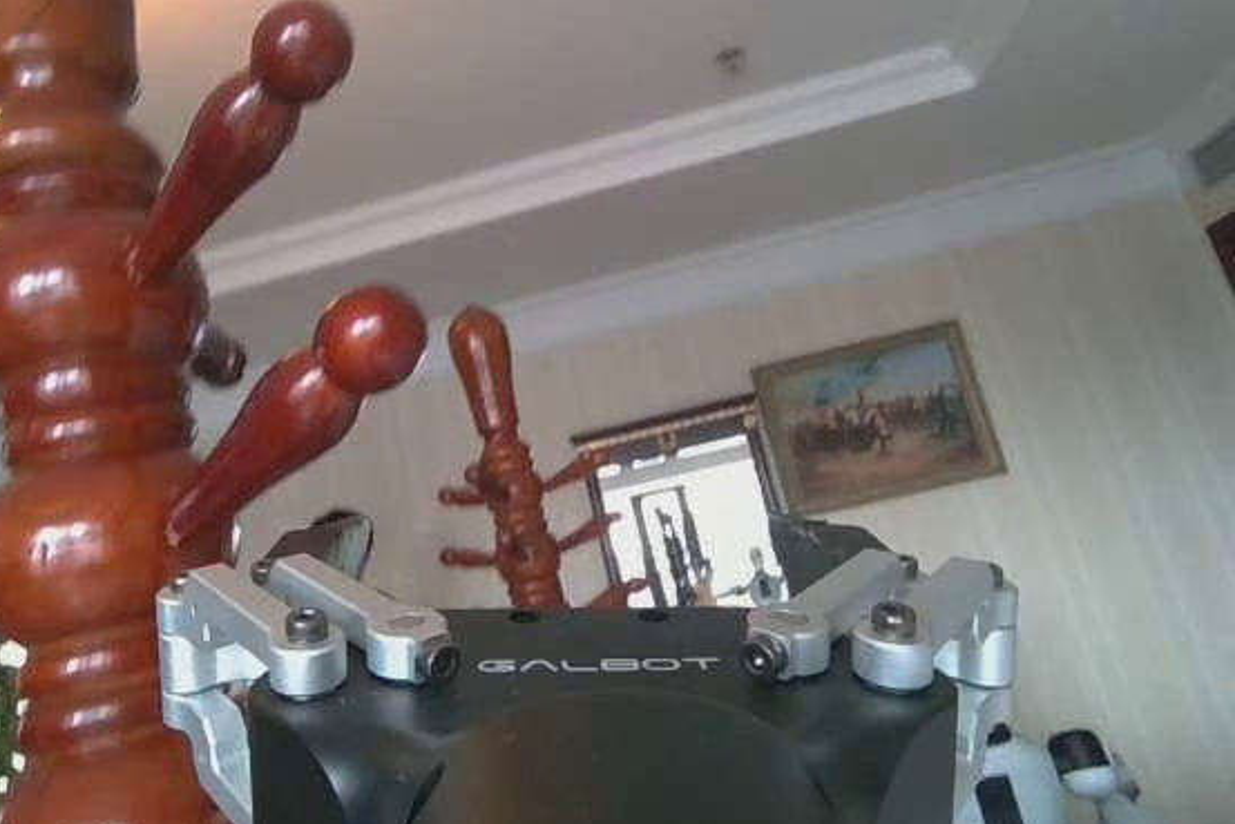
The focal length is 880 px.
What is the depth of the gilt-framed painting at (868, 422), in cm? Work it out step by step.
Actual size ≈ 81.1 cm
Opposite edges: (770, 446), (980, 395)
Apparent size = √((980 - 770)² + (446 - 395)²) = 216 px
Distance = focal length · actual size / apparent size = 880 · 81.1 / 216 = 330.4 cm
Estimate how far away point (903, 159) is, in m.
3.09
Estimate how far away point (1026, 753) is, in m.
1.81
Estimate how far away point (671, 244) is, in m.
3.43
